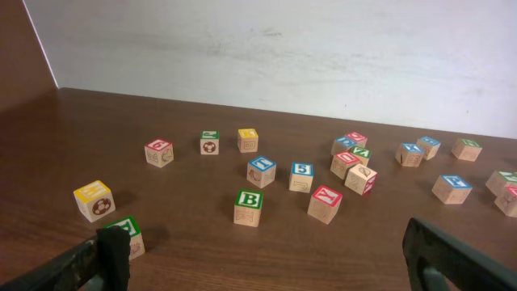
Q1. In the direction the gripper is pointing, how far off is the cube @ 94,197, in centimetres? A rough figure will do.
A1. Something like 17cm.

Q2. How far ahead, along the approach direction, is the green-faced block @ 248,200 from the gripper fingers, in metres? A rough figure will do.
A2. It's 0.18m.

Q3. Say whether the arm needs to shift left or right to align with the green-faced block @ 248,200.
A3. left

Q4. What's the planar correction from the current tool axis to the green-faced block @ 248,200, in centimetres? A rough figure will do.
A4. It's 1cm to the left and 12cm down.

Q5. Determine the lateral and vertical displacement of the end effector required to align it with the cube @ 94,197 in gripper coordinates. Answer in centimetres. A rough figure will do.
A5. Move 19cm to the left and 11cm down.

